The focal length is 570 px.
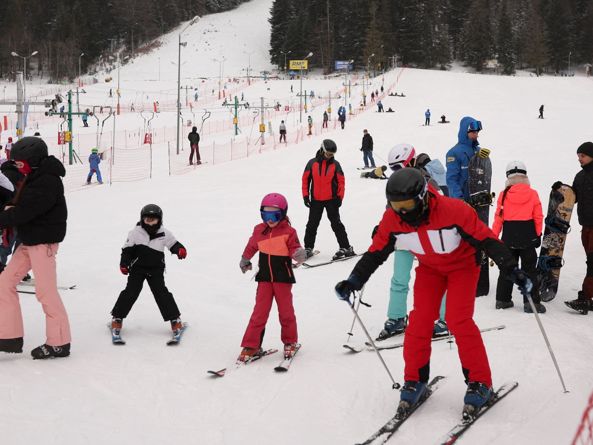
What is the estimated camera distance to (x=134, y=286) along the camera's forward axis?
530 centimetres

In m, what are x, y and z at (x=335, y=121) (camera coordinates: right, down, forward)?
(2.45, -6.37, 36.18)

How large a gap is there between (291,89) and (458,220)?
61.6 m

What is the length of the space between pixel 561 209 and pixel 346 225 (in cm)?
572

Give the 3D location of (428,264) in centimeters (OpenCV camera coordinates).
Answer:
(81, 26, 353)

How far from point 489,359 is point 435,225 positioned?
1746 mm

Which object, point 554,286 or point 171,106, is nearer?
point 554,286

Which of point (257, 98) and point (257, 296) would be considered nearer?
point (257, 296)

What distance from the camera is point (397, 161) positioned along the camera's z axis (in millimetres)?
5191

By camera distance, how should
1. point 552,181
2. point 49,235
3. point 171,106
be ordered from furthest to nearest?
point 171,106 > point 552,181 > point 49,235

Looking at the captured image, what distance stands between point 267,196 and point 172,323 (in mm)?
1627

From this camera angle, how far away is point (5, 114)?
170ft

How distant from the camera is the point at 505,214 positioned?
6.17 meters

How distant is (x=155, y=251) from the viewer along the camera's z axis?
523cm

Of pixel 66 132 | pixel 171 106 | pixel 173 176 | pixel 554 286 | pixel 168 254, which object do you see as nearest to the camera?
pixel 554 286

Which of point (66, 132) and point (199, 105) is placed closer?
point (66, 132)

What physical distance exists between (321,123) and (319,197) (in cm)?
3010

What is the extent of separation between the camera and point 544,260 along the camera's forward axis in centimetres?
645

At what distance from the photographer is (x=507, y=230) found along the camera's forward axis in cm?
617

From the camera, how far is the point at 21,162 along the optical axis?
4.32m

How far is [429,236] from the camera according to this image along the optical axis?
3379mm

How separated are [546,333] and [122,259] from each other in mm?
3901

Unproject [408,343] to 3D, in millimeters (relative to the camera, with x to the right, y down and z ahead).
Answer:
(696, 755, 3587)
